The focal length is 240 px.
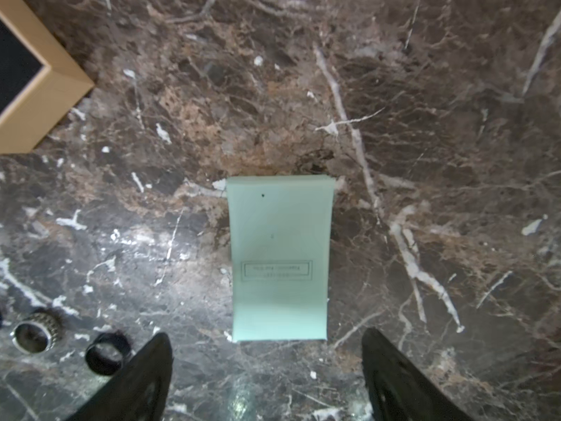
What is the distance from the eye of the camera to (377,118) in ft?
0.398

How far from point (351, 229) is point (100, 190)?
13.5cm

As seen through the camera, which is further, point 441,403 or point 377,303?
point 377,303

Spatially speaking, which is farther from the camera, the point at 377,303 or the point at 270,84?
the point at 377,303

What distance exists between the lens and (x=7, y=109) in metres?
0.083

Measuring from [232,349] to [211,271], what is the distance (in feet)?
0.163

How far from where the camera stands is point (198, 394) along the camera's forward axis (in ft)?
0.484

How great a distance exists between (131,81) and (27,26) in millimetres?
37

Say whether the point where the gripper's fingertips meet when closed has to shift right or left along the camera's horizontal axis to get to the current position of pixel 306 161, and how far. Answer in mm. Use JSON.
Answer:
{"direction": "right", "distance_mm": 19}

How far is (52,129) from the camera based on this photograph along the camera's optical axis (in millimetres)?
109

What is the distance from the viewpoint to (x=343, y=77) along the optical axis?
0.116m

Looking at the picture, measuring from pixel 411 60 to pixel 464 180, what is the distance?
0.065 metres

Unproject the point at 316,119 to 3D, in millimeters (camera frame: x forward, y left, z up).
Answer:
(119, -17, 42)

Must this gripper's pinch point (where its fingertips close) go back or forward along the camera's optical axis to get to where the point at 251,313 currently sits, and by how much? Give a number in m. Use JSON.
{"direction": "forward", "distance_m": 0.024}

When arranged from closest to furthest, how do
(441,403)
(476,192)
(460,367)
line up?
(441,403) < (476,192) < (460,367)

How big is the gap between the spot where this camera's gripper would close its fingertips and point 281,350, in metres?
0.059

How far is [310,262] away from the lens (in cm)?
11.5

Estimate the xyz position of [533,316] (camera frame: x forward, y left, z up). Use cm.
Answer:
(15.4, -15.4, -6.1)

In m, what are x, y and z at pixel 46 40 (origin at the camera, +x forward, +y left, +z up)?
(0.092, 0.098, 0.066)

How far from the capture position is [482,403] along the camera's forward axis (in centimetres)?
16.6

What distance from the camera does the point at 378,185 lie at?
0.129 m

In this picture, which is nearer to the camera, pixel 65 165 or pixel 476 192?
pixel 65 165

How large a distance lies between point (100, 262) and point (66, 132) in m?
0.065

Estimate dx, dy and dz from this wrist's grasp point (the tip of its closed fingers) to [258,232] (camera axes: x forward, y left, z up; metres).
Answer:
(0.015, 0.005, 0.041)

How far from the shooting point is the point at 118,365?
0.444 feet

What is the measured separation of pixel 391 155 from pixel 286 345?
0.387 ft

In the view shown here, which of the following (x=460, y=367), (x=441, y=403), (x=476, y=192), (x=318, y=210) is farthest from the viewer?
(x=460, y=367)
